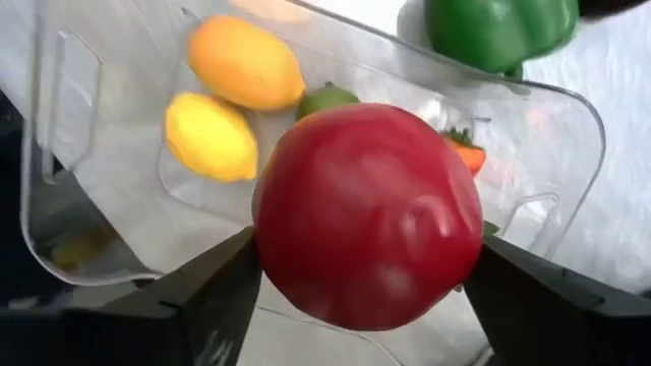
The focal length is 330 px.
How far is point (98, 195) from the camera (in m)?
0.266
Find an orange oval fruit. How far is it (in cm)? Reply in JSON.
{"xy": [244, 62], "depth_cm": 19.1}
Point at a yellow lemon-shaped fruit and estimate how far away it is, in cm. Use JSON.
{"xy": [212, 136], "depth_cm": 20.9}
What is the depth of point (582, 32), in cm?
23.0
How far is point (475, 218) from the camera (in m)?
0.084
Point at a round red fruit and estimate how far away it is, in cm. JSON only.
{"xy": [368, 212], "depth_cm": 7.5}
